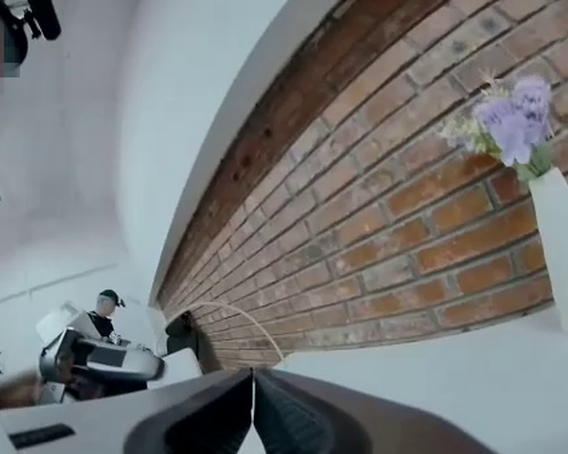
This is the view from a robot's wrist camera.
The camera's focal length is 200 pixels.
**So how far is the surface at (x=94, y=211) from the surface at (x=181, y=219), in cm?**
273.4 cm.

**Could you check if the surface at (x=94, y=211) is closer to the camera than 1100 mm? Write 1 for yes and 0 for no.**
0

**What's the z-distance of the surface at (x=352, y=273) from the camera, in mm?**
461 mm.

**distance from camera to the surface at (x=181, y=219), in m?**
0.858 m.

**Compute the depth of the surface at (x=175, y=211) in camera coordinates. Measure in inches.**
30.5 in.

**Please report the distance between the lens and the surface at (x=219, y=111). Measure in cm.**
48.9 cm.

